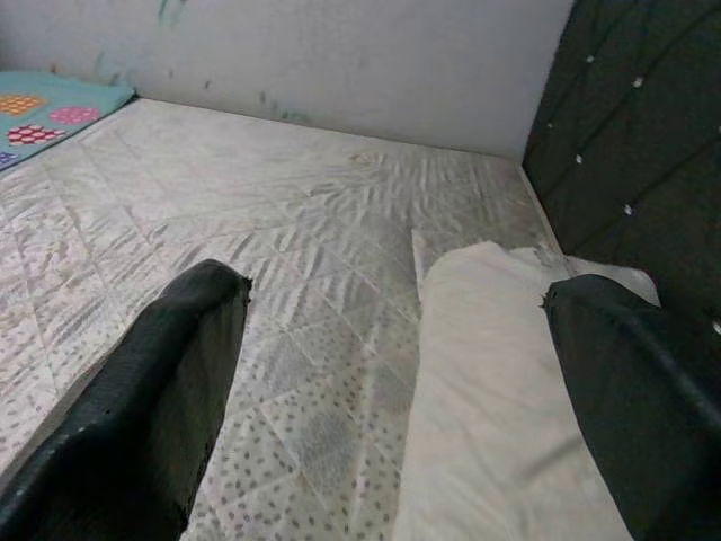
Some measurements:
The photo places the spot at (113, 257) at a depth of 78.1 cm.
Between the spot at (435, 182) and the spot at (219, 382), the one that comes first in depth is the spot at (219, 382).
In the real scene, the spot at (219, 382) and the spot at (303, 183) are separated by 104.9 cm, point to point.
